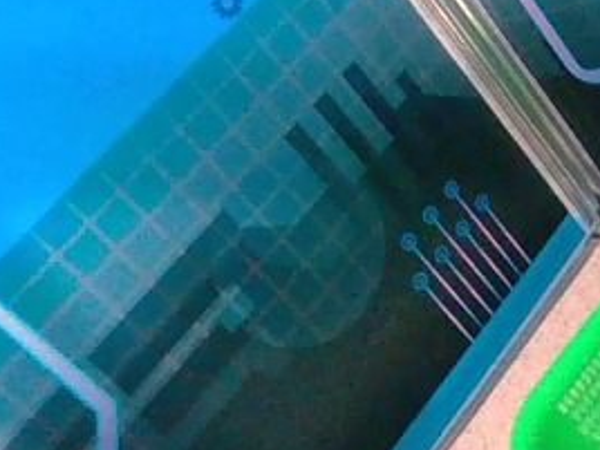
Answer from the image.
**How far is pixel [90, 81] from where the picture was taken? No need to be exact.**
29 in

**How far is pixel [276, 222] from where the picture was taken? No need to be exact.**
32 in

**How far is pixel [110, 422] from where the picture was taken? No need to be exact.**
30 in

**How far is pixel [404, 439] from where the picture was taken? No need to be exact.**
35 in

**How far is pixel [195, 390] from where the picture was taken? No need to be exact.**
31 in

